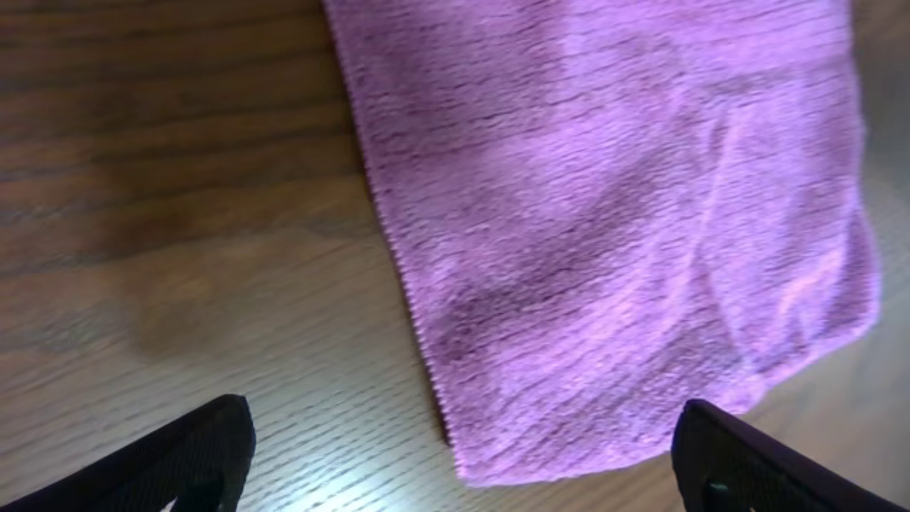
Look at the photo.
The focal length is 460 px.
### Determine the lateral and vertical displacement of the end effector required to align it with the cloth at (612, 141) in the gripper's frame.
0.066m to the right, then 0.030m up

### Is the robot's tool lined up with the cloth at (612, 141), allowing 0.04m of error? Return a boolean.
false

